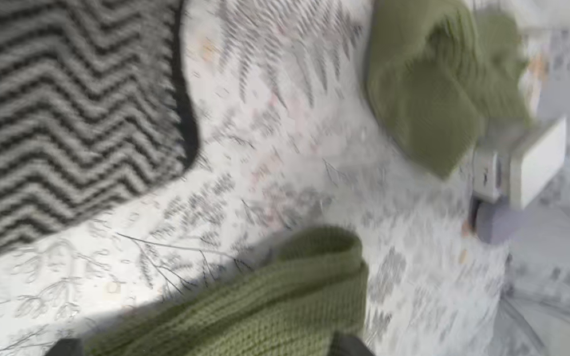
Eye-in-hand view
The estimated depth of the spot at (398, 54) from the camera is 0.34 m.
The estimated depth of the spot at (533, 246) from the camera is 0.79 m.
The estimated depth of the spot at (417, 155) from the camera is 0.44 m.
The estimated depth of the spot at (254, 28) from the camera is 0.27 m.
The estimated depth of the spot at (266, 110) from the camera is 0.29 m.
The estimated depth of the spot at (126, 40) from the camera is 0.16 m.
